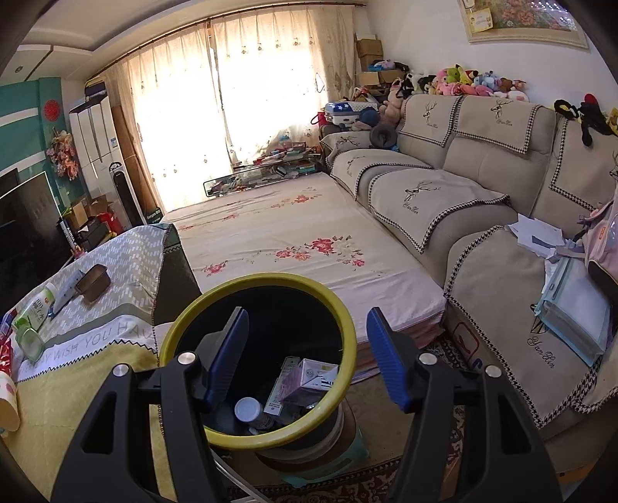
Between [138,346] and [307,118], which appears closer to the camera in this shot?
[138,346]

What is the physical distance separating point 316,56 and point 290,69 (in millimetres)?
357

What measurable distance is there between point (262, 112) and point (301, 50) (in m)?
0.889

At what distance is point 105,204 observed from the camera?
1715mm

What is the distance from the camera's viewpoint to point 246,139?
95.60 inches

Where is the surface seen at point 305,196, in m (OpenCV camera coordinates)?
(-0.008, -0.451, 1.869)

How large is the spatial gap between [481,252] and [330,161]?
62.63 inches

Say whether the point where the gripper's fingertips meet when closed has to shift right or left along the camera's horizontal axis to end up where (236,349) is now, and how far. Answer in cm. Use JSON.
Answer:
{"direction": "left", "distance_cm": 3.1}

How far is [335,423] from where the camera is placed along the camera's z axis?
34.4 cm

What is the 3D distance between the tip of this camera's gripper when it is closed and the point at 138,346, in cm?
21.7

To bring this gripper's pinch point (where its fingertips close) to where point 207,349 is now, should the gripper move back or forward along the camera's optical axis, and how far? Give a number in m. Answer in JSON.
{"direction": "back", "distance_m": 0.047}

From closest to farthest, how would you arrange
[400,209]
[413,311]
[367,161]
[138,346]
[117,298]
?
[138,346]
[117,298]
[413,311]
[400,209]
[367,161]

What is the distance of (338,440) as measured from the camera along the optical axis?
1.244ft

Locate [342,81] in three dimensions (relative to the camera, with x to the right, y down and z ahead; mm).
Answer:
(420, -1989, 2219)

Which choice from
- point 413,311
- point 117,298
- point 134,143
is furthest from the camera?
point 134,143

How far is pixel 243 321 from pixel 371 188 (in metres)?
1.296

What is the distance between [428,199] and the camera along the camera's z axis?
2.891 feet

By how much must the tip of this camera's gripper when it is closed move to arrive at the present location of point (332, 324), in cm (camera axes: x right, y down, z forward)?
(3.0, 4.8, 14.5)

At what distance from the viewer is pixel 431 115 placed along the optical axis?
4.406 ft

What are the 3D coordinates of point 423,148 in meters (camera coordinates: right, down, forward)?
(0.867, -0.776, 1.487)

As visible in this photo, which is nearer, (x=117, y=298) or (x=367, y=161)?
(x=117, y=298)

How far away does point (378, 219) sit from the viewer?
133.8 centimetres

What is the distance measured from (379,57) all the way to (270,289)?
115.41 inches

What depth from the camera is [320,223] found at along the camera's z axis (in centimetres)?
145.6

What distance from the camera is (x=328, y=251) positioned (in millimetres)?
1190

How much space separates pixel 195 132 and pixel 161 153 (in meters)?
0.488

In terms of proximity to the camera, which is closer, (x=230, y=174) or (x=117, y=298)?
(x=117, y=298)
